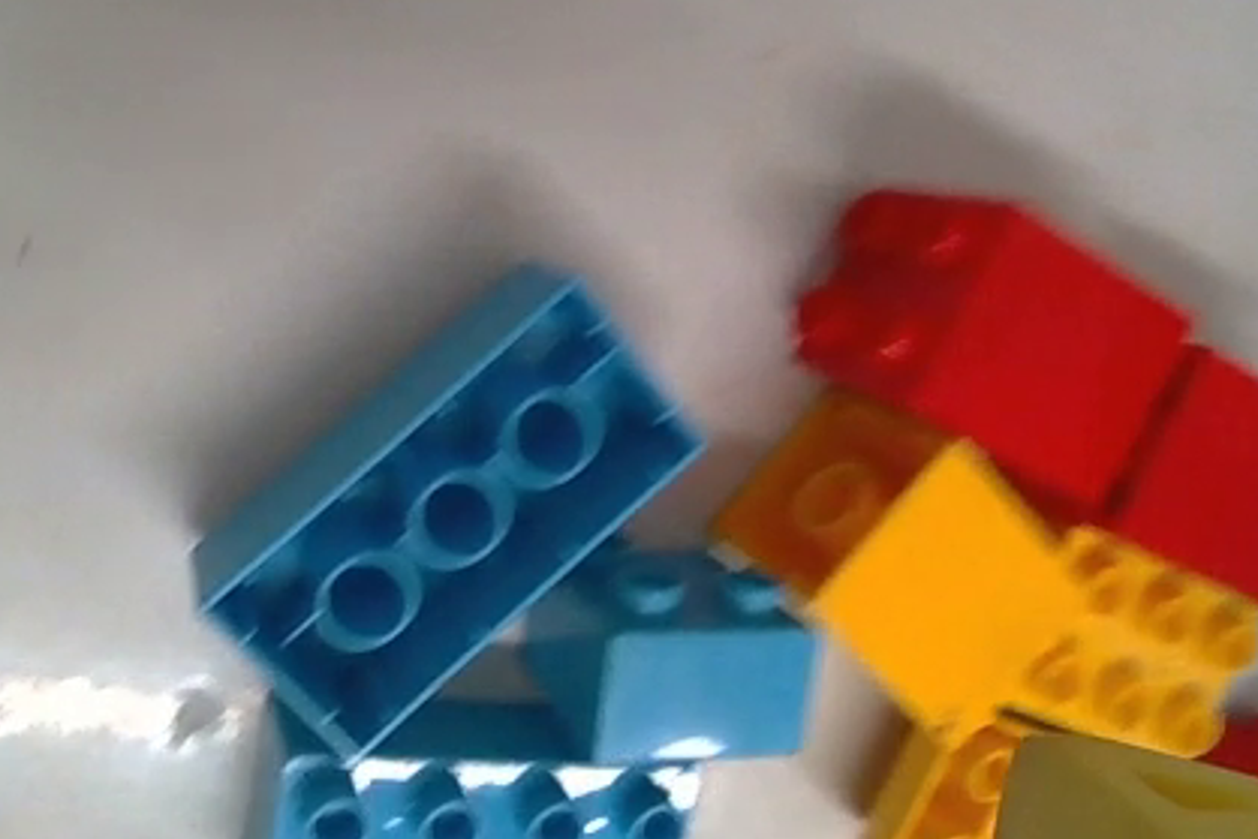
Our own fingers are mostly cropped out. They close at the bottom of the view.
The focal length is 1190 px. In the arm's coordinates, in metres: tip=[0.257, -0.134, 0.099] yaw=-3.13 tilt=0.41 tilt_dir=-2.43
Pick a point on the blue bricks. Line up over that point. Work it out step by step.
Blue bricks: at (455, 515)
Spot straight below the gripper: (334, 553)
Error right in the image ≈ 0.017 m
Error up in the image ≈ 0.003 m
Image right, in the arm's axes = (cos(yaw), sin(yaw)) = (cos(-3.13), sin(-3.13)) = (-1.000, -0.012)
Image up, in the arm's axes = (-sin(yaw), cos(yaw)) = (0.012, -1.000)
Move = error right × image right + error up × image up = 0.017 × (-1.000, -0.012) + 0.003 × (0.012, -1.000) = (-0.017, -0.003) m
Goal = tip + move = (0.257, -0.134) + (-0.017, -0.003) = (0.240, -0.137) m
Distance to move = √((-0.017)² + (-0.003)²) = 0.017 m
Lined up already (within 0.02 m)? 0.017 < 0.02, so yes
